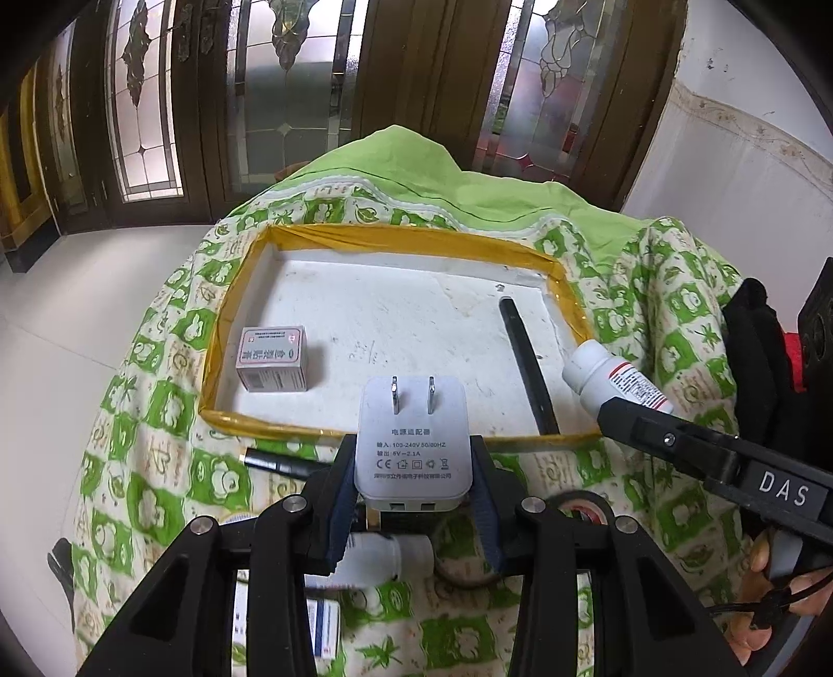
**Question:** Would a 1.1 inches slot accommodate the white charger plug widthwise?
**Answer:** Nope.

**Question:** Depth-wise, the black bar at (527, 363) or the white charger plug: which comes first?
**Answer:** white charger plug

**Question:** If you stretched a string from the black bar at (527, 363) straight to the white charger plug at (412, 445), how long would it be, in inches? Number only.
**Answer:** 7.2

